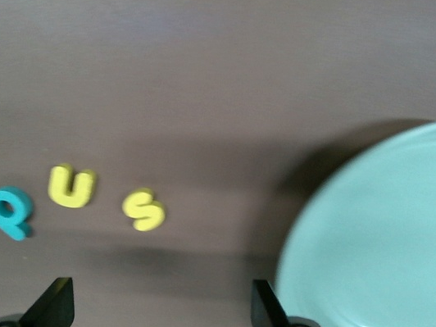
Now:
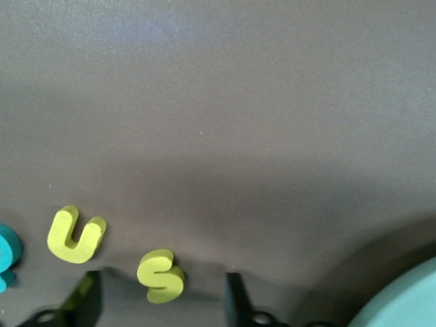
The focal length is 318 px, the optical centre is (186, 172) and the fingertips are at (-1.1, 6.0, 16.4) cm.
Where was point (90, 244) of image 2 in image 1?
[86, 191]
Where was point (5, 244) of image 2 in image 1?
[17, 200]
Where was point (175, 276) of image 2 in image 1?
[157, 207]
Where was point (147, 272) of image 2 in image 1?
[132, 206]
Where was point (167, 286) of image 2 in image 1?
[151, 216]
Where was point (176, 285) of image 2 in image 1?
[159, 214]
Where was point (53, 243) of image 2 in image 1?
[56, 195]
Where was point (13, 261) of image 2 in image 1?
[26, 213]
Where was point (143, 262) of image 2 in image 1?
[127, 198]
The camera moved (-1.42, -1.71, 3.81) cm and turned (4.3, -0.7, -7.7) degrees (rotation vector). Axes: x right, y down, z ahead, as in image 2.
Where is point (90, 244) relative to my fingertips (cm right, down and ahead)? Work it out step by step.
In image 1: (86, 191)
Lens distortion: small
Without the rotation = (86, 191) rotated by (-4.3, 0.7, 7.7) degrees = (86, 202)
Shift in y = 202 - 244 = -42 px
Pixels from centre = 202 - 172 = 30 px
Depth = (focal length * move down - pixels from centre * move ahead) / shift = (318 * (-1.71) - 30 * 3.81) / (-42) = (-543.78 - 114.3) / (-42) = -658.08 / (-42) = 15.7 cm
Right of the camera = (x - centre x) * depth / focal length = (90 - 186) * 15.7 / 318 = -4.7 cm
Down from the camera = (y - centre y) * depth / focal length = (244 - 172) * 15.7 / 318 = 3.6 cm
From the fingertips = (right, down, depth) - fingertips = (-4.7, 3.6, 15.7) - (-1.1, 6.0, 16.4) = (-3.6, -2.4, -0.7) cm
Would the fingertips close on that exact spot? no
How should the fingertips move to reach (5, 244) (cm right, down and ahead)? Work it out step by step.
In image 1: (17, 200)
Lens distortion: small
Without the rotation = (17, 200) rotated by (-4.3, 0.7, 7.7) degrees = (17, 201)
Shift in y = 201 - 244 = -43 px
Pixels from centre = 201 - 172 = 29 px
Depth = (focal length * move down - pixels from centre * move ahead) / shift = (318 * (-1.71) - 29 * 3.81) / (-43) = (-543.78 - 110.49) / (-43) = -654.27 / (-43) = 15.2 cm
Right of the camera = (x - centre x) * depth / focal length = (5 - 186) * 15.2 / 318 = -8.7 cm
Down from the camera = (y - centre y) * depth / focal length = (244 - 172) * 15.2 / 318 = 3.4 cm
From the fingertips = (right, down, depth) - fingertips = (-8.7, 3.4, 15.2) - (-1.1, 6.0, 16.4) = (-7.6, -2.6, -1.2) cm
Would the fingertips close on that exact spot? no
